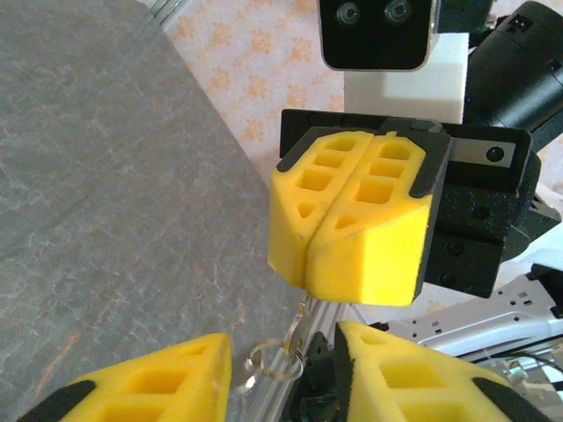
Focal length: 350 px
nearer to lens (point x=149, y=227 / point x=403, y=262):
Point x=403, y=262.
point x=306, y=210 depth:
9.7 cm.
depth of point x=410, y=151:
11.3 cm.
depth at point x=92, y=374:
6.8 cm.
